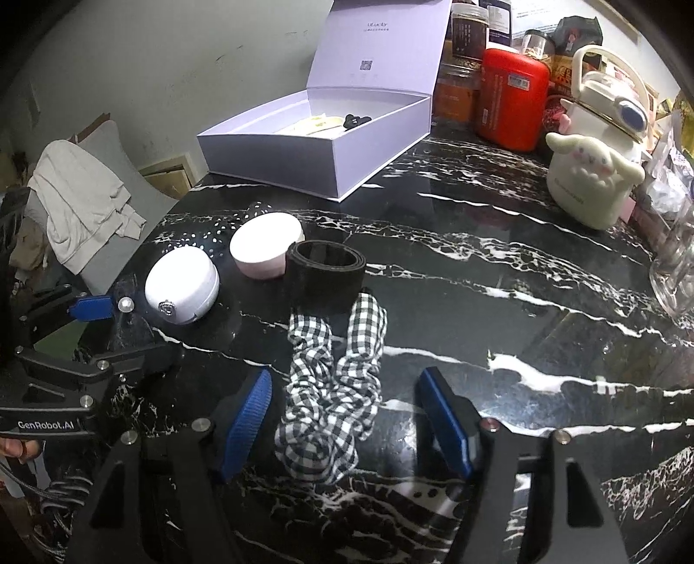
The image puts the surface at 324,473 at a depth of 7.8cm.
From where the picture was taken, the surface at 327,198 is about 22.2cm away.
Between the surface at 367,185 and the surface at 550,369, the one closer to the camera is the surface at 550,369.
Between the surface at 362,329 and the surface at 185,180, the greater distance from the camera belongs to the surface at 185,180.
